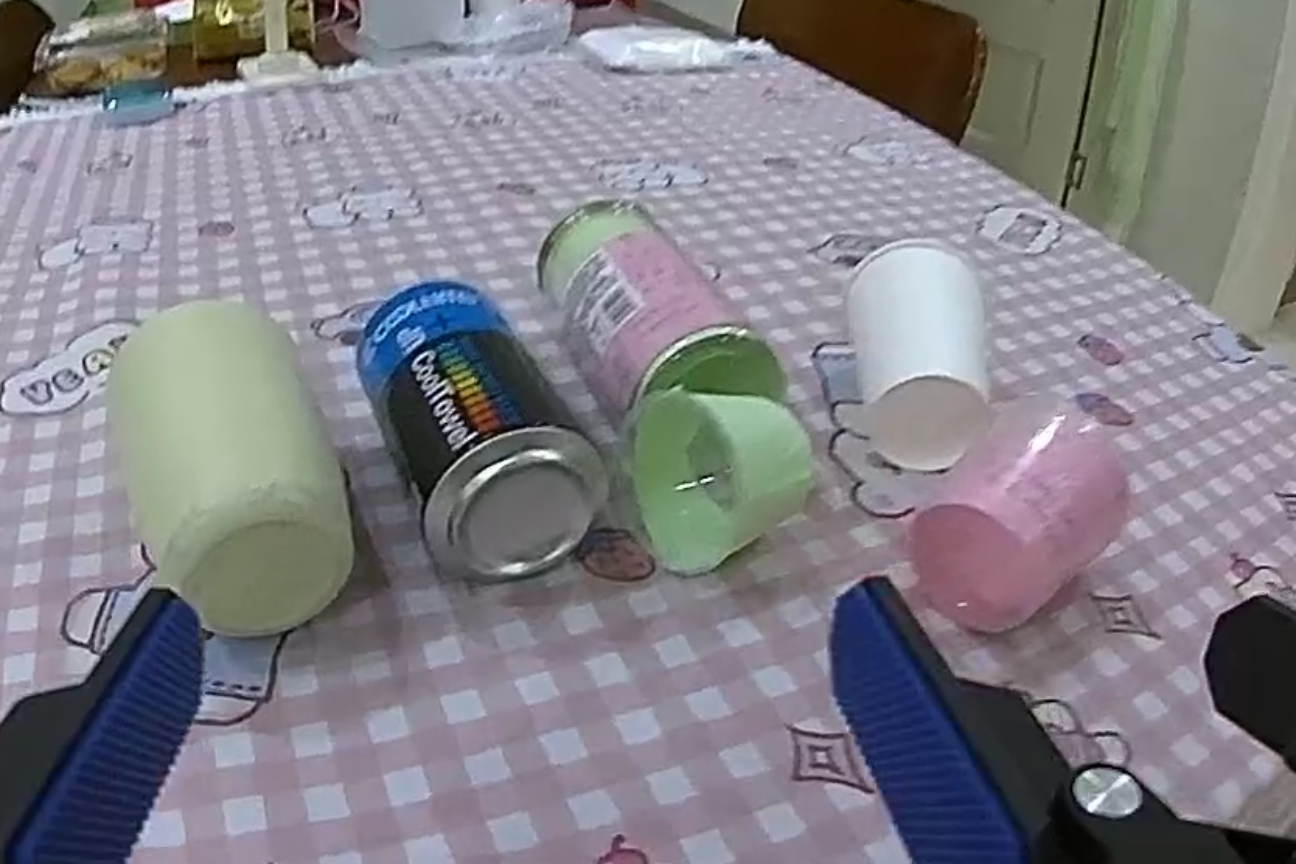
open gripper how much for the small green cup at x=715, y=479? Reply in plain English.
I'd put it at 6.8 centimetres.
How far apart, point to point, are the pink checked tablecloth at x=474, y=797 and the pink cup at x=1018, y=510? Reply in plain English.
About 19.2 centimetres, straight-line.
Work out which of the white cup at x=920, y=355 and the pink cup at x=1018, y=510 is closer to the camera. Reply in plain English.
It's the pink cup.
Which of the small green cup at x=715, y=479 and the pink checked tablecloth at x=474, y=797 is at the front, depth-wise? Reply in plain English.
Looks like the pink checked tablecloth.
Distance of the pale green cup at x=233, y=487 from the lens? Reply in plain English.
About 27.4 centimetres.
